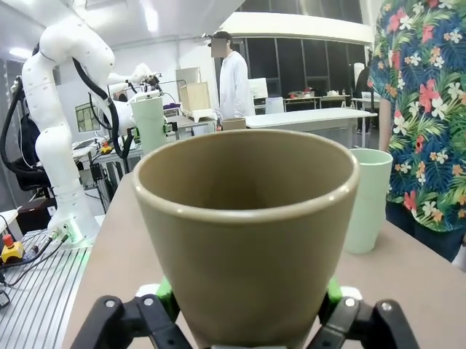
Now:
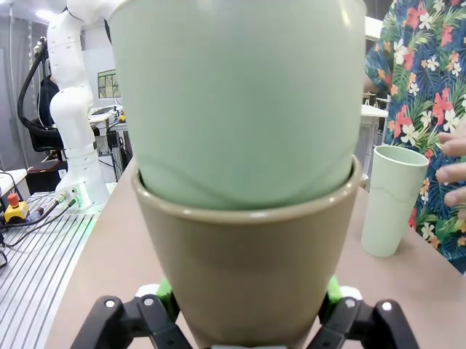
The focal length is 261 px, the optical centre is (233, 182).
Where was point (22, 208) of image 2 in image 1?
[17, 247]
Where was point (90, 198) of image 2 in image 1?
[82, 232]
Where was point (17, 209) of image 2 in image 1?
[12, 249]
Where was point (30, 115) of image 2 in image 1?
[13, 155]
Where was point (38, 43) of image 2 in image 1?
[15, 82]
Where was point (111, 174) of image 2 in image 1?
[98, 207]
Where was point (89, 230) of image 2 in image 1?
[85, 262]
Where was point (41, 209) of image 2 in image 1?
[35, 247]
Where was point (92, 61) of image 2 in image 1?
[67, 95]
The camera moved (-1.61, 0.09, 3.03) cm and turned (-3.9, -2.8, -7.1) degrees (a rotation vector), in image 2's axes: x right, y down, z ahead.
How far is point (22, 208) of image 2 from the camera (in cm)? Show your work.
Match in image 1: (17, 247)
Lens distortion: too large to triangulate
Depth by eye ≈ 69.1 cm
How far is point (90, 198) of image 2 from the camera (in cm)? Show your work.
Match in image 1: (82, 232)
Lens distortion: too large to triangulate
Depth by eye ≈ 78.3 cm
